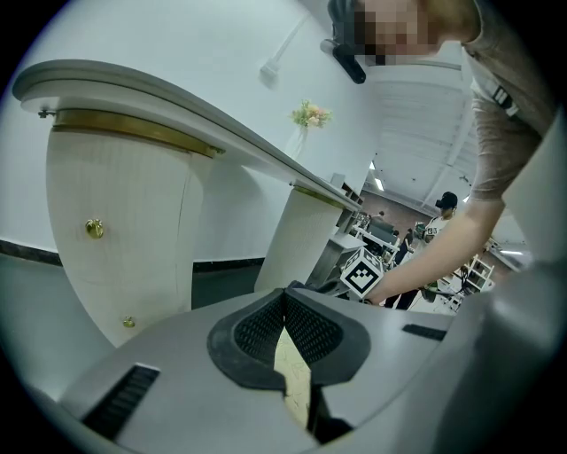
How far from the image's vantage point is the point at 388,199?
15.458 feet

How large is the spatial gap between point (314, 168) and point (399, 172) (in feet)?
13.343

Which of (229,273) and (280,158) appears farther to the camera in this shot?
(229,273)

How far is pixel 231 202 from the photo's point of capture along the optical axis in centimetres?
74.8

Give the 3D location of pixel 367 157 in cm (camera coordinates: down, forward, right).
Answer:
(-96.8, 160.2, 119.5)

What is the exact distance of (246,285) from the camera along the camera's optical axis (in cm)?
88.2

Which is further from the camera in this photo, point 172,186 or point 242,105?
point 242,105

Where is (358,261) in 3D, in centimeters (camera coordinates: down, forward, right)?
(7.4, 24.9, 15.4)

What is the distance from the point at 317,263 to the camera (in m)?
1.333

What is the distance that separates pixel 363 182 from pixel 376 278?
210.0 cm

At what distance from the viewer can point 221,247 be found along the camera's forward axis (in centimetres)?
83.6

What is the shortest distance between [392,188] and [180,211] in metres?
6.691

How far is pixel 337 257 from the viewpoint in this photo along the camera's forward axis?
3.926 ft

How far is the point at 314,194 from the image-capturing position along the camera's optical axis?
0.544 metres

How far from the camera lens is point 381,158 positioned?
3024 millimetres

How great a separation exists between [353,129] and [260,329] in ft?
5.597

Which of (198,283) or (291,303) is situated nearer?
(291,303)
